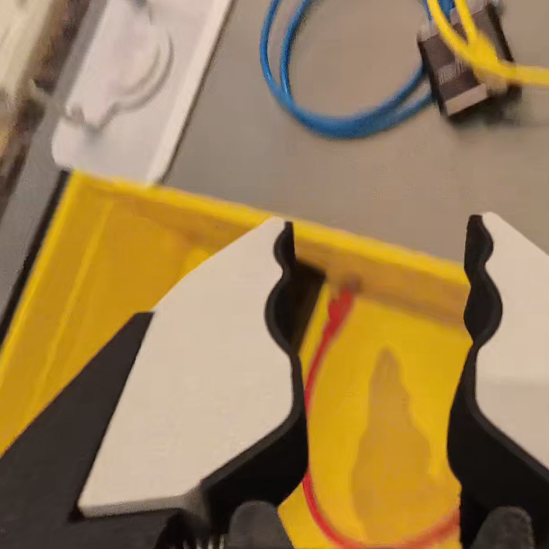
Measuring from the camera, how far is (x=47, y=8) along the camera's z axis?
0.335 m

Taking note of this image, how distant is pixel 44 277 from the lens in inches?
13.79

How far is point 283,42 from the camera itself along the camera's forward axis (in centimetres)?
39.4

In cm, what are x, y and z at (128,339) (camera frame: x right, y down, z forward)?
(-2.3, 1.1, 9.4)

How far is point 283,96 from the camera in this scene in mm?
375

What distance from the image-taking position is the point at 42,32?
1.128 ft

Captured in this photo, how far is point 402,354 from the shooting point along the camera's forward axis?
298 mm

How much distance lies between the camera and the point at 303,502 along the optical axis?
0.323 metres

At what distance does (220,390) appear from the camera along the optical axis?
0.081 m

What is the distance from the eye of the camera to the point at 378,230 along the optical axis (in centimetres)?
32.6
